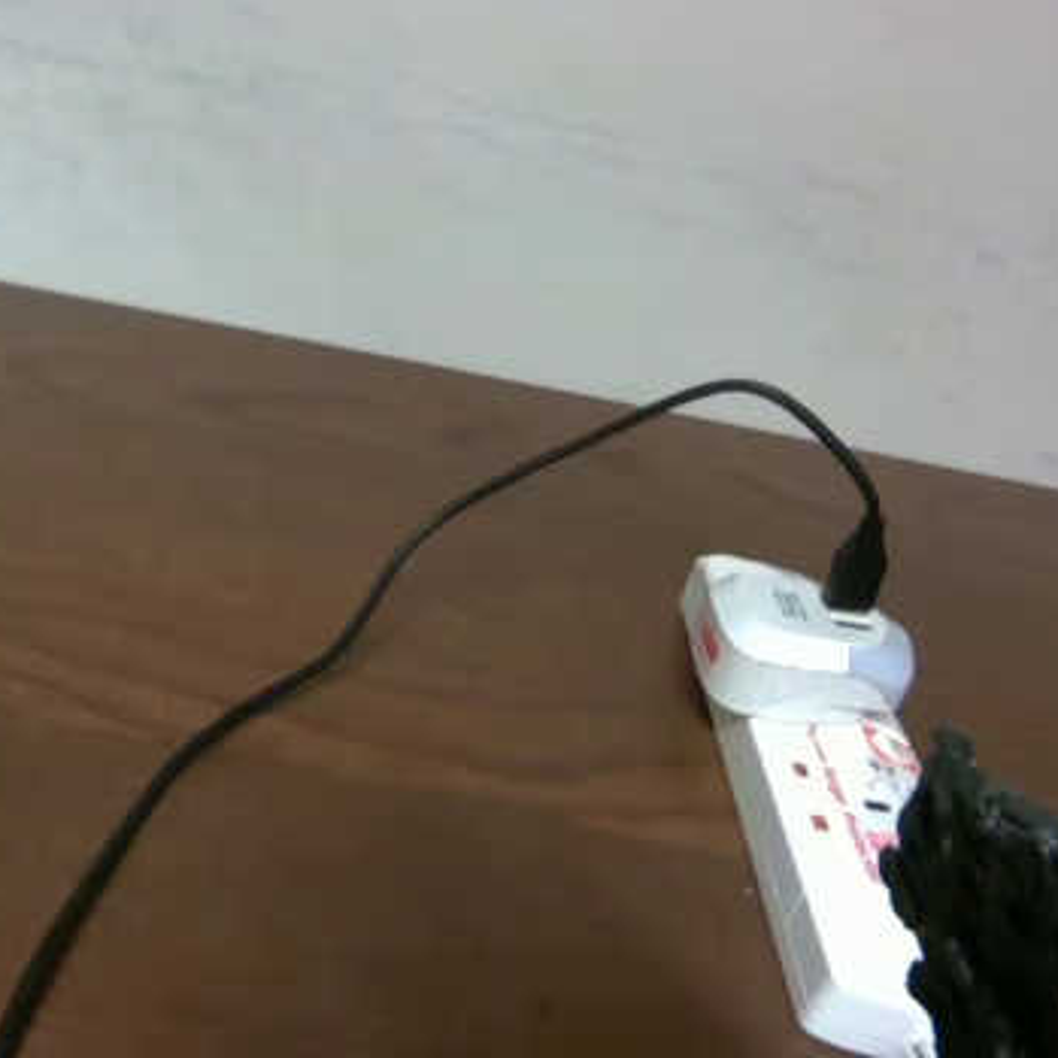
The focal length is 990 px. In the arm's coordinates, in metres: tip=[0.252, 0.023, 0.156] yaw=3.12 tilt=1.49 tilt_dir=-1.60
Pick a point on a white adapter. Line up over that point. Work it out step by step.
White adapter: pixel (807, 668)
Spot straight below the gripper: below the image
Gap right in the image ≈ 0.156 m
Gap up in the image ≈ 0.196 m
Image right, in the arm's axes = (cos(yaw), sin(yaw)) = (cos(3.12), sin(3.12)) = (-1.000, 0.022)
Image up, in the arm's axes = (-sin(yaw), cos(yaw)) = (-0.022, -1.000)
Move = gap right × image right + gap up × image up = 0.156 × (-1.000, 0.022) + 0.196 × (-0.022, -1.000) = (-0.160, -0.193) m
New position = tip + move = (0.252, 0.023) + (-0.160, -0.193) = (0.092, -0.170) m
Length of the move = √((-0.160)² + (-0.193)²) = 0.251 m
Lined up before moving (within 0.02 m)? 0.251 ≥ 0.02, so no
